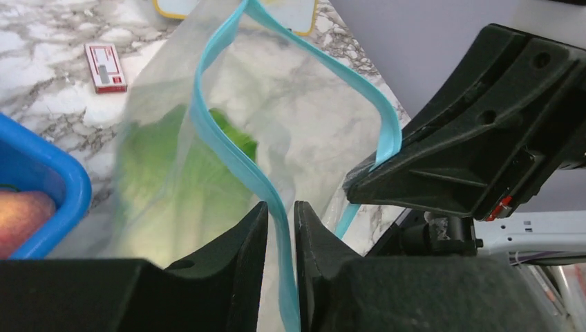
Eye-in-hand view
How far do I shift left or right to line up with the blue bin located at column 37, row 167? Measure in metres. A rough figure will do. left 0.22
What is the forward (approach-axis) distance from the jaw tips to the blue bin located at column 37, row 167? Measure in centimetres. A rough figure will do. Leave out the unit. 9
